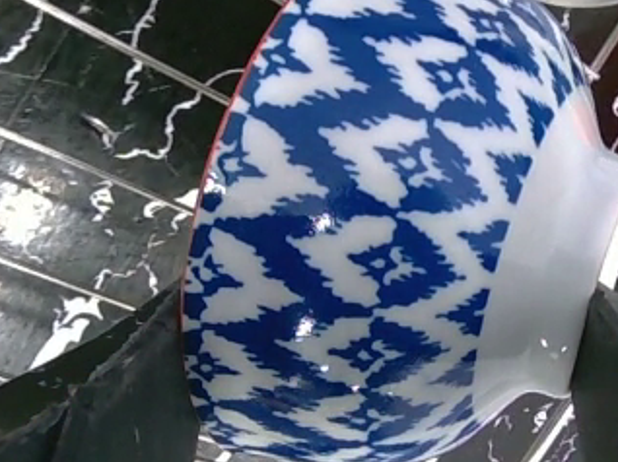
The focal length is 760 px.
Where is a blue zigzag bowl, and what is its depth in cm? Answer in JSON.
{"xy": [391, 187], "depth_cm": 11.1}
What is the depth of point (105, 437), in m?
0.10
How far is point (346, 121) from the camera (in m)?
0.11
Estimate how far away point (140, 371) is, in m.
0.11
